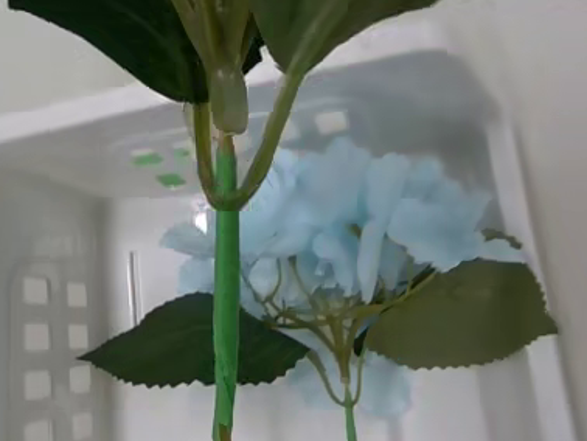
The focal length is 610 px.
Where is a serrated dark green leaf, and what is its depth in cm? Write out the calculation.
Position in the image: (475, 312)
Edges: (380, 353), (539, 287)
Span in the image = sqrt((539 - 380)**2 + (353 - 287)**2) = 172 px
True span ~ 8.6 cm
Depth = focal length * true span / span in the image = 610 * 8.6 / 172 = 30.5 cm
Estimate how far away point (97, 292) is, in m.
0.390
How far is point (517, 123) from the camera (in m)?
0.351
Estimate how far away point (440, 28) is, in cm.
26.1
